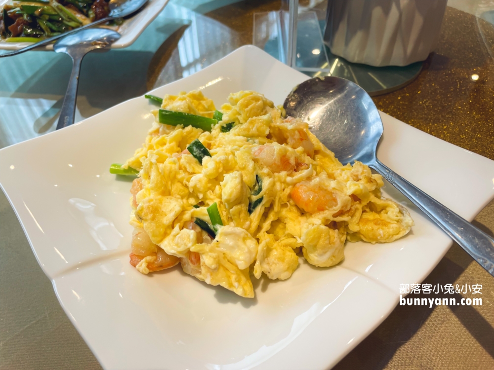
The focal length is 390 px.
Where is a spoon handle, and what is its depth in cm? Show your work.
Pixel: (70, 95)
Endpoints: (62, 127), (80, 56)
Size in pixels = √((80 - 62)² + (127 - 56)²) = 73 px
Actual size ≈ 5.9 cm
Distance from the camera = focal length · actual size / size in pixels = 390 · 5.9 / 73 = 31.5 cm
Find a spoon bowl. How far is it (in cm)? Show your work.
Pixel: (341, 111)
Endpoints: (299, 85), (375, 147)
Size in pixels = √((375 - 299)² + (147 - 85)²) = 98 px
Actual size ≈ 6.9 cm
Distance from the camera = focal length · actual size / size in pixels = 390 · 6.9 / 98 = 27.5 cm
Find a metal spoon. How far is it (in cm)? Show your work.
Pixel: (77, 55)
Endpoints: (57, 129), (93, 28)
Size in pixels = √((93 - 57)² + (129 - 28)²) = 107 px
Actual size ≈ 9.3 cm
Distance from the camera = focal length · actual size / size in pixels = 390 · 9.3 / 107 = 33.9 cm
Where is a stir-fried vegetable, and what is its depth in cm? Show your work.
Pixel: (185, 120)
Endpoints: (158, 115), (215, 124)
Size in pixels = √((215 - 158)² + (124 - 115)²) = 58 px
Actual size ≈ 3.9 cm
Distance from the camera = focal length · actual size / size in pixels = 390 · 3.9 / 58 = 26.2 cm
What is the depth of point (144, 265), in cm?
21.4
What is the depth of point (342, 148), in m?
0.265
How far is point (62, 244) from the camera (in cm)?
21.6
